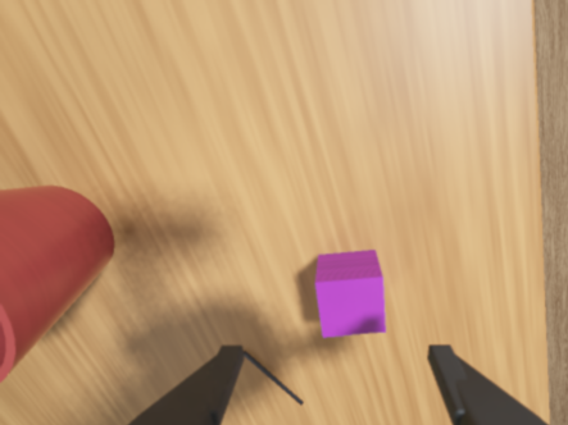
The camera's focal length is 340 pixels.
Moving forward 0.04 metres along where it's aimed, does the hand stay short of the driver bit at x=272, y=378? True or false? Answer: true
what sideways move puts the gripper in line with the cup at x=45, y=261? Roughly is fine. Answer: Relative to the jaws, the side-to-side position of the cup at x=45, y=261 is 0.11 metres to the left.
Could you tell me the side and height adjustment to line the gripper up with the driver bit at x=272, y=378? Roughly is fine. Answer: Before approaching the driver bit at x=272, y=378, the arm must first move 0.04 metres to the left and 0.08 metres down.
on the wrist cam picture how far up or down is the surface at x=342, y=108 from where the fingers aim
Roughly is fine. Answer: In the gripper frame, the vertical correction needed to align with the surface at x=342, y=108 is 0.08 metres up.
